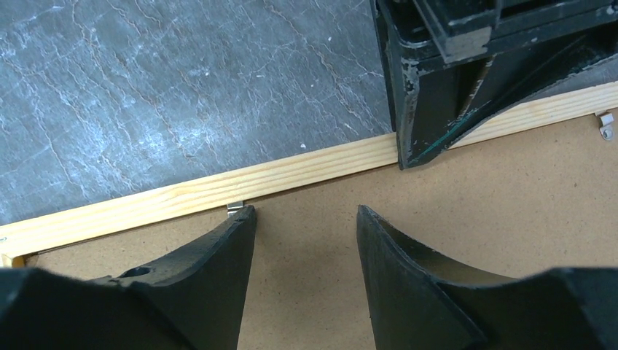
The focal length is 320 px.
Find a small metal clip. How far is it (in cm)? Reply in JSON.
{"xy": [605, 117], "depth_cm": 18.1}
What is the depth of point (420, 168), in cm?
16.8
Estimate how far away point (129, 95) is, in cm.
16.1
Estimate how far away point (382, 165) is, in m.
0.157
